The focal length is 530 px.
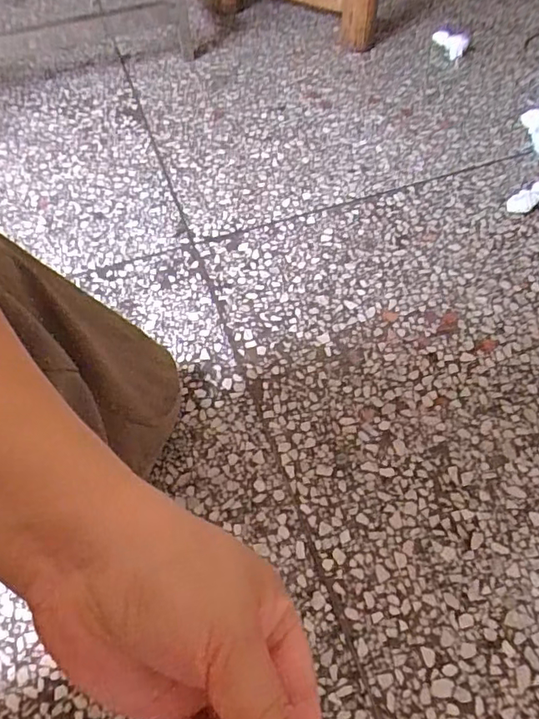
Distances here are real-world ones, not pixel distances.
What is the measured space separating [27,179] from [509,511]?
37.28 inches

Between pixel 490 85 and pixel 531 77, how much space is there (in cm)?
9.6

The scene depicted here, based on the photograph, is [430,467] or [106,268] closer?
[430,467]

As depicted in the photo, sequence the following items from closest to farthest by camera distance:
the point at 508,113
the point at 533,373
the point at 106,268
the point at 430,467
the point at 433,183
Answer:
the point at 430,467
the point at 533,373
the point at 106,268
the point at 433,183
the point at 508,113

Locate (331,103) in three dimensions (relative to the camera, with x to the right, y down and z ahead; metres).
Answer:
(0.127, -0.525, 1.094)

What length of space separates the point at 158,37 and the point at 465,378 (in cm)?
105.3

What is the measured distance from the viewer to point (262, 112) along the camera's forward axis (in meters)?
1.092

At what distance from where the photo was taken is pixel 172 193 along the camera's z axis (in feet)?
3.111

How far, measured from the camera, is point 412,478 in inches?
25.68

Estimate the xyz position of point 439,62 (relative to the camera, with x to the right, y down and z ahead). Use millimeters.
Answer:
(367, -641, 1156)

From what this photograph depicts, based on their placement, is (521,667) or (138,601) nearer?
(138,601)

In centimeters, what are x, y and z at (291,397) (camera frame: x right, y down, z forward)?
(3.0, 5.1, 71.6)

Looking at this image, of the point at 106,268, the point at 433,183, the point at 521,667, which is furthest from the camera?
the point at 433,183

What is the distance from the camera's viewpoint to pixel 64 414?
7.55 inches

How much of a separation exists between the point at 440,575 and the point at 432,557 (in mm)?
19

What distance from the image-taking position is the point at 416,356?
2.458 feet

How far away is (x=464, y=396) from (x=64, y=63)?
3.651ft

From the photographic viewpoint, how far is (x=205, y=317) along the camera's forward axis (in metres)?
0.793

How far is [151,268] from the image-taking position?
33.38 inches

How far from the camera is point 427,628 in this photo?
0.563 metres

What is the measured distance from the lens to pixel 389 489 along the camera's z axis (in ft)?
2.121

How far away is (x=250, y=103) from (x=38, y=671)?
1033 millimetres

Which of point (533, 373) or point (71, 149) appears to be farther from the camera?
point (71, 149)
